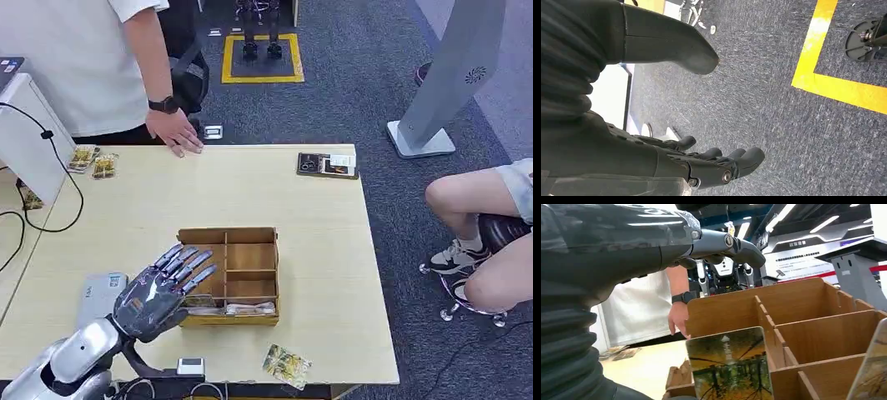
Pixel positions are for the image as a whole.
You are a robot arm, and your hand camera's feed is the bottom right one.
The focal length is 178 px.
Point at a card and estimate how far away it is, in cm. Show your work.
Pixel: (730, 367)
Endpoints: (692, 374), (767, 362)
Span in pixels = √((767 - 692)² + (374 - 362)²) = 76 px
True span ≈ 5.3 cm
Distance from the camera = focal length × true span / span in pixels = 178 × 5.3 / 76 = 12.4 cm
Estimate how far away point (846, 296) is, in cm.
19.9
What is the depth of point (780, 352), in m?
0.16
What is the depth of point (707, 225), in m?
4.32
